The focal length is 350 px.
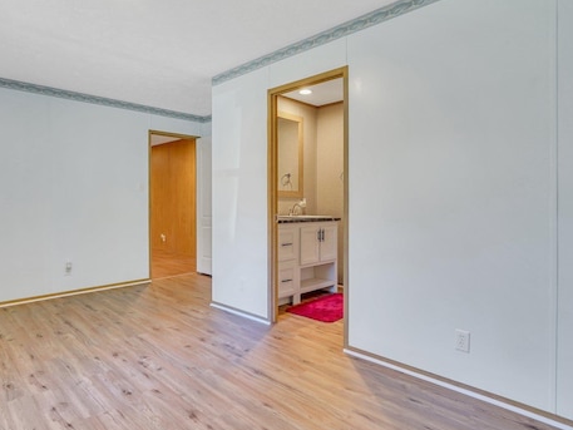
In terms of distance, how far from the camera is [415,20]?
2338mm

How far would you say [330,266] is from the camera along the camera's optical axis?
460 cm

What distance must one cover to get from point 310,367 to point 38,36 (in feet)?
11.0

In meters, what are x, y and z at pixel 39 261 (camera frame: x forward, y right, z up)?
(4.09, -2.92, -0.54)

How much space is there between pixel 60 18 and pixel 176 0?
0.93 metres

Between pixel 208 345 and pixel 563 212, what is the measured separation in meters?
2.52

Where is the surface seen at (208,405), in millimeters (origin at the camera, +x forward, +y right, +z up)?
(2044, -449, -1087)

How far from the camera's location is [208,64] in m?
3.47

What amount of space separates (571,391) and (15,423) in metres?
2.85

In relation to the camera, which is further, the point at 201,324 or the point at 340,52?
the point at 201,324

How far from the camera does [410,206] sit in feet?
7.86

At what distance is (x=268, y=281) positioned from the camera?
133 inches

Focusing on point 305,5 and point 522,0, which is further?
point 305,5

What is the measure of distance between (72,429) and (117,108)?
4.01 meters

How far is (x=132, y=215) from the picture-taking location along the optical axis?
16.1ft

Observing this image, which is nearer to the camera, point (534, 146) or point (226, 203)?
point (534, 146)

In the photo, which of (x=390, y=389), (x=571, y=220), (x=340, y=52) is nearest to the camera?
(x=571, y=220)

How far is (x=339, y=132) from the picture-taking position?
498 centimetres

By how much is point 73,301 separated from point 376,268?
11.6 feet

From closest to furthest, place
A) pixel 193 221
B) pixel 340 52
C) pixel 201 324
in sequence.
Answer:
pixel 340 52 → pixel 201 324 → pixel 193 221

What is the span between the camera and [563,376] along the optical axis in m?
1.87

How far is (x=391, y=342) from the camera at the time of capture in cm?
252

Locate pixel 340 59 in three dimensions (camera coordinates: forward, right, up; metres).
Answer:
(2.74, 0.41, 1.21)
